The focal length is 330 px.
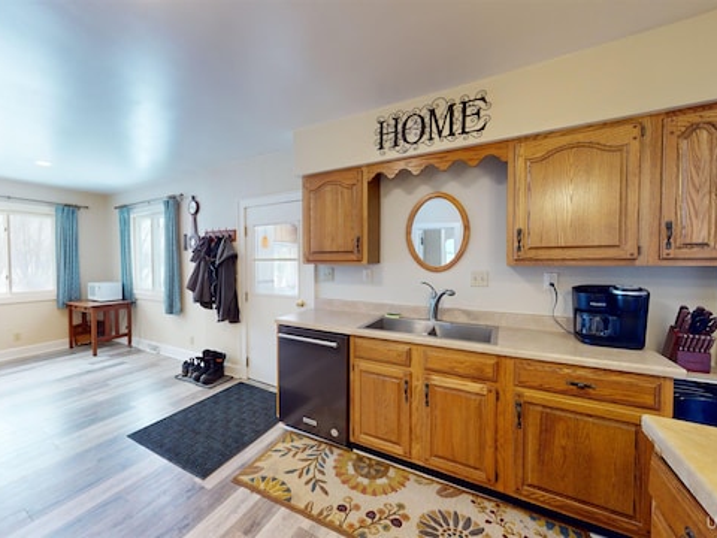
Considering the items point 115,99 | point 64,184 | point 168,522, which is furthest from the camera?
point 64,184

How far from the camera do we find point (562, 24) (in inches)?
67.5

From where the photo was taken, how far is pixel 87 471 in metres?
1.92

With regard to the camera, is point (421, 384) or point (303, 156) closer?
point (421, 384)

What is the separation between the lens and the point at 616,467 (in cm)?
174

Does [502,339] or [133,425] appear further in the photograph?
[133,425]

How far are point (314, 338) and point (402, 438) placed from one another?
0.88 meters

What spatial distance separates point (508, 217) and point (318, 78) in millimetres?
1453

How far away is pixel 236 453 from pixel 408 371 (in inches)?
54.2

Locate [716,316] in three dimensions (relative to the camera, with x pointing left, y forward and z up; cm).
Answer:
(-189, 206, -26)

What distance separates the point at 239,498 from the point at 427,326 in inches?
66.1

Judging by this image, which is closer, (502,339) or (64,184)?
(502,339)

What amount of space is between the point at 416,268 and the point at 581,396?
1.30 m

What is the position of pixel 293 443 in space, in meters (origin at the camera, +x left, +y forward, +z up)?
(0.52, 2.44, -1.33)

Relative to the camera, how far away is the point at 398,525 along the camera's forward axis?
1760 millimetres

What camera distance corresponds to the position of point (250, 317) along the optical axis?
3.63 m

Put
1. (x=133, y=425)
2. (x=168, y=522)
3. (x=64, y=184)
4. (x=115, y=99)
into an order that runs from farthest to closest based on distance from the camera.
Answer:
(x=64, y=184) > (x=133, y=425) > (x=115, y=99) > (x=168, y=522)

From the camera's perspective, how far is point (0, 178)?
372 centimetres

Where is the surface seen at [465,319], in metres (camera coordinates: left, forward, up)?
(-0.75, 2.54, -0.37)

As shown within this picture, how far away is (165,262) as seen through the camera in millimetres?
4239

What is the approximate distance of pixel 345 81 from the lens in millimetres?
2050

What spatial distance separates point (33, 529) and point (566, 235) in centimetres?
329

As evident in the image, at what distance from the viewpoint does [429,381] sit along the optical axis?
82.4 inches
